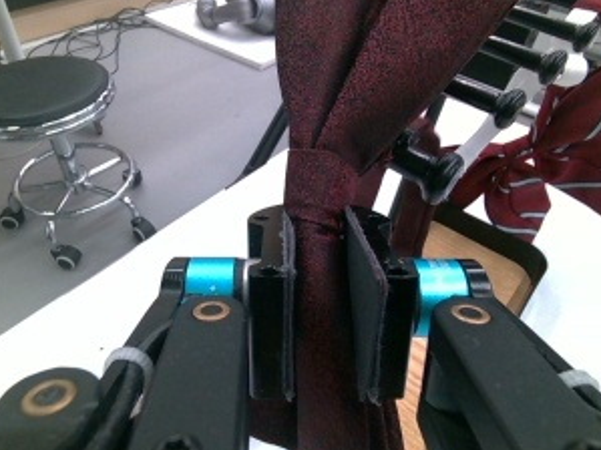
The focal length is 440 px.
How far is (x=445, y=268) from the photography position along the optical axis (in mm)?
82

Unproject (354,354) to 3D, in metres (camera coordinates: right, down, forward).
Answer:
(0.011, 0.026, 0.089)

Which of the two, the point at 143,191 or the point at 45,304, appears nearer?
the point at 45,304

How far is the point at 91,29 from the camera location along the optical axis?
7.261 ft

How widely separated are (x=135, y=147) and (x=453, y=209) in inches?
54.69

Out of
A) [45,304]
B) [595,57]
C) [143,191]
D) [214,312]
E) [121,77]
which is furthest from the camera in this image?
[595,57]

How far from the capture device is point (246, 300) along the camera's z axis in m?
0.082

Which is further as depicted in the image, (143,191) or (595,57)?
(595,57)

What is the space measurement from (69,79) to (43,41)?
1481mm

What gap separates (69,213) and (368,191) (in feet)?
3.778

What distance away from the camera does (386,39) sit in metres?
0.084

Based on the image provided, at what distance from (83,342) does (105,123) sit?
1529mm

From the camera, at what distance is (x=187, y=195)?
1.358 meters

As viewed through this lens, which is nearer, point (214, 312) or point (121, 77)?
point (214, 312)

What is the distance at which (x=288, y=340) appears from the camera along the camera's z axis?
81 mm

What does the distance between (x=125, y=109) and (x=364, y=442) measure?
1.824 m

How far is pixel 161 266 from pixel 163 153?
1257 millimetres

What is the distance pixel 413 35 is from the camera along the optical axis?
83 millimetres

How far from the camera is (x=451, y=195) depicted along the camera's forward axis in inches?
13.32

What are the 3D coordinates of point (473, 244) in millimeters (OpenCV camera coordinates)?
(134, 15, 349)

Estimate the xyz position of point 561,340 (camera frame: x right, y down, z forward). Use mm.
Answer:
(174, 77, 301)

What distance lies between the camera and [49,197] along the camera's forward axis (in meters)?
1.254

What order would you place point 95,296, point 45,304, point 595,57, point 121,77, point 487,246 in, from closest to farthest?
point 95,296, point 487,246, point 45,304, point 121,77, point 595,57
